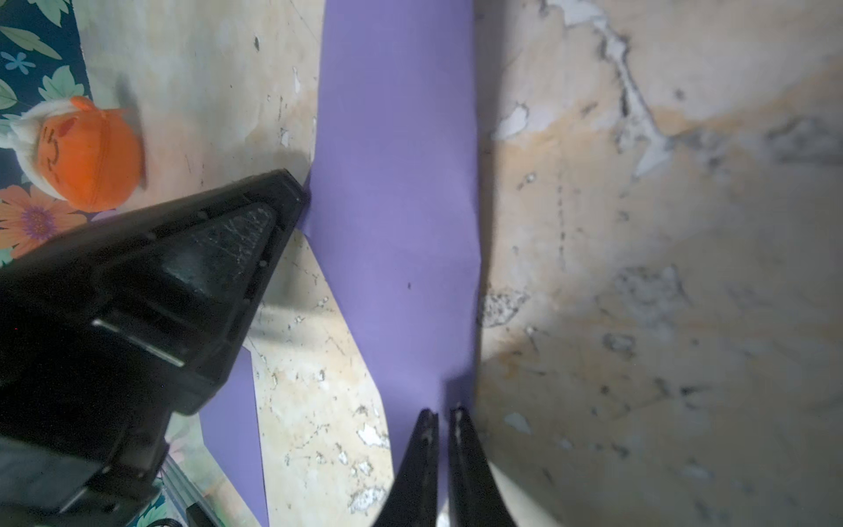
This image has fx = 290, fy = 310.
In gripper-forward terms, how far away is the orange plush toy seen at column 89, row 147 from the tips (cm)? 20.1 centimeters from the fingertips.
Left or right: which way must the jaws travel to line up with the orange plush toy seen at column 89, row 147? Left.
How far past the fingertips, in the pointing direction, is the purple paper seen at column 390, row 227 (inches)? Approx. 1.3 inches.
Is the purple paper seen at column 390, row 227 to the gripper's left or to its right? Left for the purple paper seen at column 390, row 227.
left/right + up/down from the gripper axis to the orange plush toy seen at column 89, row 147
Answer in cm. It's 30.0 centimeters left and 5.3 centimeters up.
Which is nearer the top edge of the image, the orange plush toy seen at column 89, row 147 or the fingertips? The orange plush toy seen at column 89, row 147 is closer to the top edge than the fingertips.
